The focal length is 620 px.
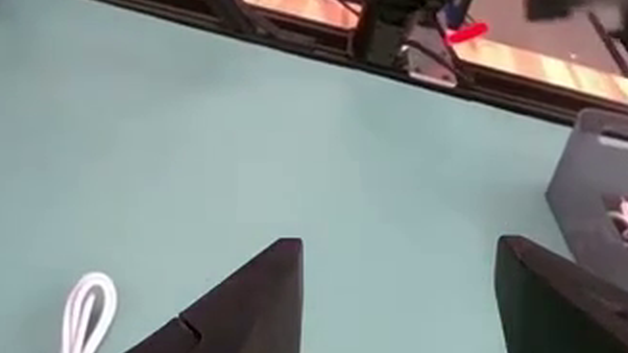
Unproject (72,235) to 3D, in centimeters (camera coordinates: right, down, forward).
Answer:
(-15.1, 3.6, 40.4)

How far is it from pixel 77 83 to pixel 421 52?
33.9 cm

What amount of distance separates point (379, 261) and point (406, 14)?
0.270m

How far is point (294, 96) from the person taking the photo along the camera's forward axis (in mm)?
573

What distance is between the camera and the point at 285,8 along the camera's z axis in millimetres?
682

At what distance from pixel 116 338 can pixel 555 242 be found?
34.0 cm

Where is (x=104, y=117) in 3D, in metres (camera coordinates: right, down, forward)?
(-0.160, -0.045, 0.495)

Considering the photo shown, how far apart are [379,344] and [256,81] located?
284 millimetres

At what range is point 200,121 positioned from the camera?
1.699 feet

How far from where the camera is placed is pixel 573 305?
7.7cm

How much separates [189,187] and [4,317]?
0.150 metres

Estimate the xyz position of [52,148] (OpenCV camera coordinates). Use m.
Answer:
(-0.185, -0.020, 0.460)

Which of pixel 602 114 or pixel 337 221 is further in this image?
pixel 602 114

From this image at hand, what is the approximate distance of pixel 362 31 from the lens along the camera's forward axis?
61.8 cm

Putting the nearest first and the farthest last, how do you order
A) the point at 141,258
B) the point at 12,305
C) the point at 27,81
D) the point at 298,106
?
the point at 12,305
the point at 141,258
the point at 27,81
the point at 298,106

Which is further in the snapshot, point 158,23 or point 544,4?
point 158,23

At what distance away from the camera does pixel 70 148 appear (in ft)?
1.520

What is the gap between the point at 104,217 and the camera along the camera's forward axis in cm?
42.1

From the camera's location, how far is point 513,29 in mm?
2968

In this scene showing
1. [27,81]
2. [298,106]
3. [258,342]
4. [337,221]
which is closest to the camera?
[258,342]

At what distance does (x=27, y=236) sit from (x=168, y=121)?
0.151 metres

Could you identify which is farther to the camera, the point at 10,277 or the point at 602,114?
the point at 602,114

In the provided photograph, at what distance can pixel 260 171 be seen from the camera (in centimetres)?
48.7
